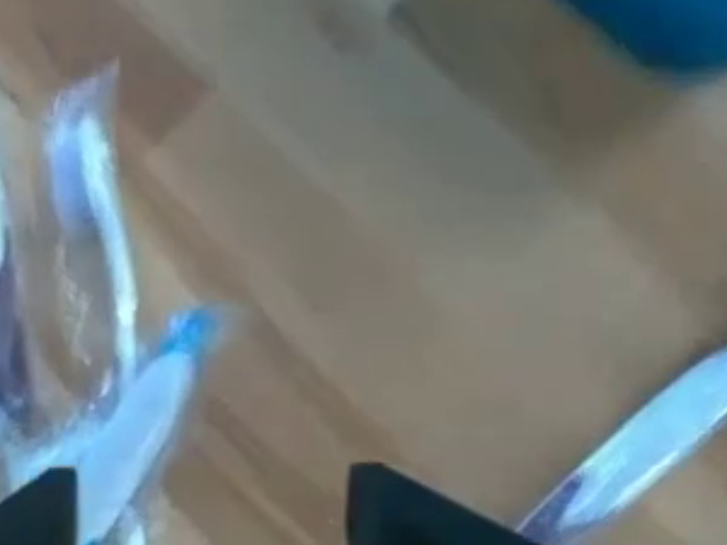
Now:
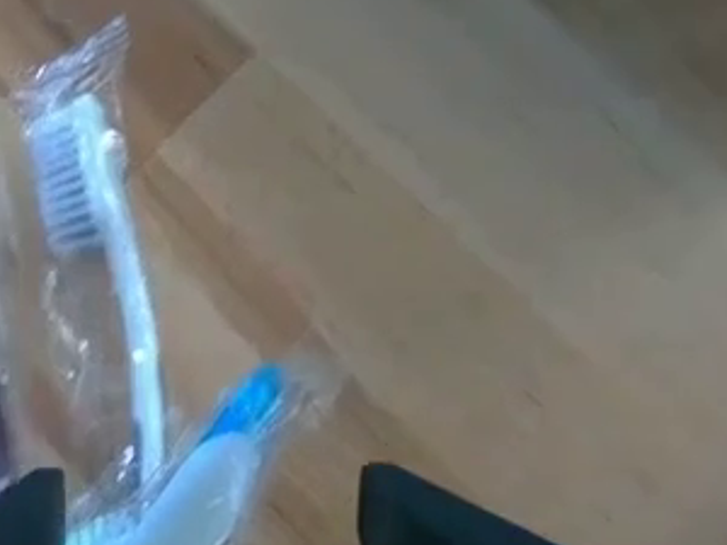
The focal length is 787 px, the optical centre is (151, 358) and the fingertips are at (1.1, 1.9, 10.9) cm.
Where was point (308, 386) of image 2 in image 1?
[233, 325]
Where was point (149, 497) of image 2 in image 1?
[121, 405]
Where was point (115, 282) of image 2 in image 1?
[107, 259]
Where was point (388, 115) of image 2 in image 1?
[312, 135]
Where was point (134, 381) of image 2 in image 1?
[117, 330]
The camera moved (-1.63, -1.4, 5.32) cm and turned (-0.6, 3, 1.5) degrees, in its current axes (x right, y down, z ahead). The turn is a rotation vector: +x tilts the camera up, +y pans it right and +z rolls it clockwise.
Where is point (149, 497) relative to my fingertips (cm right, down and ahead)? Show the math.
Same point in image 1: (121, 405)
Lens distortion: small
With the camera's turn undone = (121, 405) rotated by (0.6, -3, -1.5) degrees = (81, 398)
Parallax in y = 398 - 497 = -99 px
Pixels from centre = 398 - 358 = 40 px
Depth = (focal length * move down - pixels from centre * move ahead) / parallax = (787 * (-1.4) - 40 * 5.32) / (-99) = (-1101.8 - 212.8) / (-99) = -1314.6 / (-99) = 13.3 cm
Right of the camera = (x - centre x) * depth / focal length = (149 - 151) * 13.3 / 787 = 0.0 cm
Down from the camera = (y - centre y) * depth / focal length = (497 - 358) * 13.3 / 787 = 2.3 cm
From the fingertips = (right, down, depth) - fingertips = (0.0, 2.3, 13.3) - (1.1, 1.9, 10.9) = (-1.1, 0.4, 2.4) cm
Would the fingertips close on that exact spot? no
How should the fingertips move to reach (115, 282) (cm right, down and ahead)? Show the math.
Same point in image 1: (107, 259)
Lens distortion: small
With the camera's turn undone = (107, 259) rotated by (0.6, -3, -1.5) degrees = (63, 252)
Parallax in x = 63 - 115 = -52 px
Pixels from centre = 63 - 151 = -88 px
Depth = (focal length * move right - pixels from centre * move ahead) / parallax = (787 * (-1.63) - (-88) * 5.32) / (-52) = (-1282.81 - (-468.16)) / (-52) = -814.65 / (-52) = 15.7 cm
Right of the camera = (x - centre x) * depth / focal length = (115 - 151) * 15.7 / 787 = -0.7 cm
Down from the camera = (y - centre y) * depth / focal length = (282 - 358) * 15.7 / 787 = -1.5 cm
From the fingertips = (right, down, depth) - fingertips = (-0.7, -1.5, 15.7) - (1.1, 1.9, 10.9) = (-1.8, -3.4, 4.8) cm
Would the fingertips close on that exact spot? no
